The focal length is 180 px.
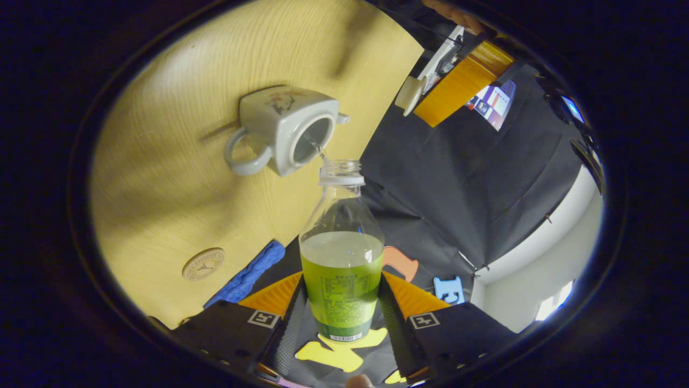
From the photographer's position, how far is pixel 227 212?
0.208 metres

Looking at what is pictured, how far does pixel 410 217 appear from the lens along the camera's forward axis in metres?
1.125

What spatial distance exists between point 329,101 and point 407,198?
1097 millimetres

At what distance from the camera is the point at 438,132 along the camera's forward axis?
90.1 cm

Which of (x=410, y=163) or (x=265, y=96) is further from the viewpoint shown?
(x=410, y=163)

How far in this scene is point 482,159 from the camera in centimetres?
92.7

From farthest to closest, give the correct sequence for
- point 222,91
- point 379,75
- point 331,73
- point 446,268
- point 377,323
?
point 446,268, point 377,323, point 379,75, point 331,73, point 222,91

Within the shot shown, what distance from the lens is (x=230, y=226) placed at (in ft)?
0.773

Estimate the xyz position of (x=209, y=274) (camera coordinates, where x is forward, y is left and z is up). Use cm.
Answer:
(22.5, 26.5, -16.5)

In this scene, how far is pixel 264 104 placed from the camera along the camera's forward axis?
97 mm

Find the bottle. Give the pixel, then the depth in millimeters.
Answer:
[342, 253], 94 millimeters

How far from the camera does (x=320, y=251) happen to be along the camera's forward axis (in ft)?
0.314

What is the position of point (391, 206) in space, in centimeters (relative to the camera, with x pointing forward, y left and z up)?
(108.8, -29.4, -5.4)

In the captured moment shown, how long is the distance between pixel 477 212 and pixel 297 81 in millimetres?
1357

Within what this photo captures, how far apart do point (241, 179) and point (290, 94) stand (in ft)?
0.483

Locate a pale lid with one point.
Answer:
[409, 94]

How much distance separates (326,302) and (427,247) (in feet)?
3.781

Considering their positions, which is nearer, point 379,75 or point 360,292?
point 360,292

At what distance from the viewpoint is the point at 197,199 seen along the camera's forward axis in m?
0.138
